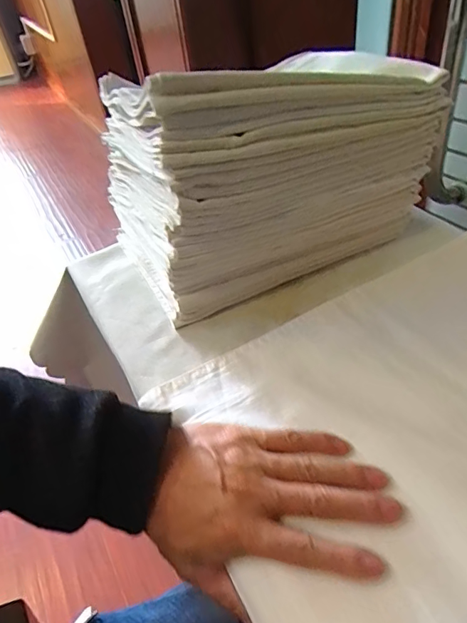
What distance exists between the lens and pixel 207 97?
332mm

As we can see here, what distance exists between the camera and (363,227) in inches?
18.69

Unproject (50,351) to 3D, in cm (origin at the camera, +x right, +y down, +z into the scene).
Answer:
(-23.8, 5.2, 60.1)

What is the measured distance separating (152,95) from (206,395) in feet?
0.746

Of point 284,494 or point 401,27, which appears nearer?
point 284,494

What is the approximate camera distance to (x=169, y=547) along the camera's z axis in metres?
0.299

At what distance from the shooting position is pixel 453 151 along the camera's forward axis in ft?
1.875

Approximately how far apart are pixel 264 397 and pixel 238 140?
202mm

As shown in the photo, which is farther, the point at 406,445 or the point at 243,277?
the point at 243,277

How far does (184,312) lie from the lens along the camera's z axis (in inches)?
17.11

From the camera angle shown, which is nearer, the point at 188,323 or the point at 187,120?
the point at 187,120

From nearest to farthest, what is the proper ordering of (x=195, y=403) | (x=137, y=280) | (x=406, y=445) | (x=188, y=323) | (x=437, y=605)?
(x=437, y=605) → (x=406, y=445) → (x=195, y=403) → (x=188, y=323) → (x=137, y=280)

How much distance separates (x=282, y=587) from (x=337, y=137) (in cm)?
34.0

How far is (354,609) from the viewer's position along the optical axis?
0.856 ft

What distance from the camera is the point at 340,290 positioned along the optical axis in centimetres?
44.8

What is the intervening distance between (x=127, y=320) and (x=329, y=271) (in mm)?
210

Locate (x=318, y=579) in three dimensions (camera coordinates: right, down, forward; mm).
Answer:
(51, 160, 274)

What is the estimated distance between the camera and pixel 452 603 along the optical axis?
0.256 meters

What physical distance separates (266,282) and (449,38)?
0.335 m

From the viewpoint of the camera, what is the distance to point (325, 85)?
14.37 inches

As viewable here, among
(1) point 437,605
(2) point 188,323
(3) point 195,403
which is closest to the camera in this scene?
(1) point 437,605

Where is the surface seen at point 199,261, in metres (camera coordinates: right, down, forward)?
(-0.030, -0.043, 0.402)

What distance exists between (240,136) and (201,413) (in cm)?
21.7
